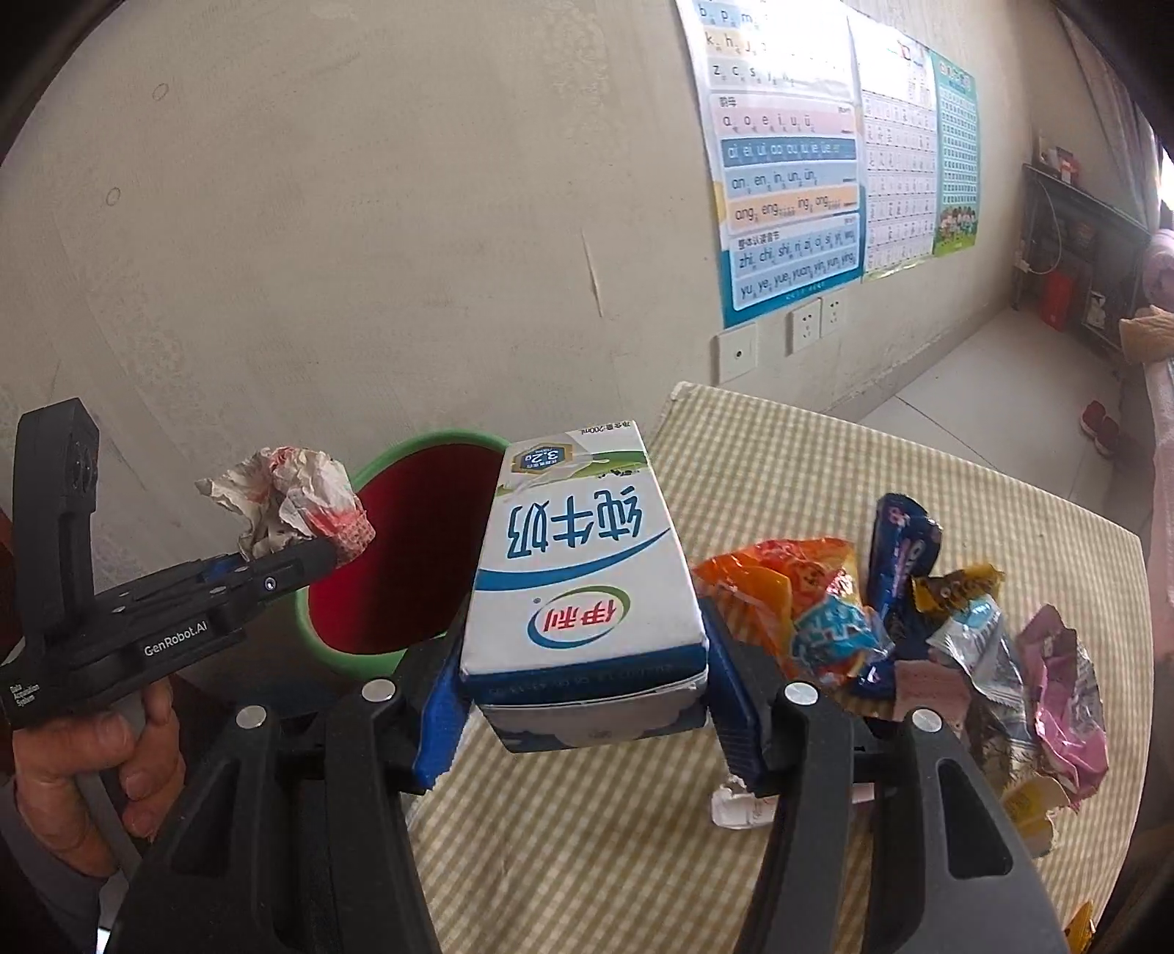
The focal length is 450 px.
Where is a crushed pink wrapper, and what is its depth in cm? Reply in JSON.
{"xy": [291, 494], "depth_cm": 16.6}
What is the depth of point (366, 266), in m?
0.365
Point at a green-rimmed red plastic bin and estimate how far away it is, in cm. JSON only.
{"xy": [425, 494], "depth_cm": 46.1}
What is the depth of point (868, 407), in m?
0.980
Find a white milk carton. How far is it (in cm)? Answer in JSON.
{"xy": [585, 634], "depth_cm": 8.7}
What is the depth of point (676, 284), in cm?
54.5
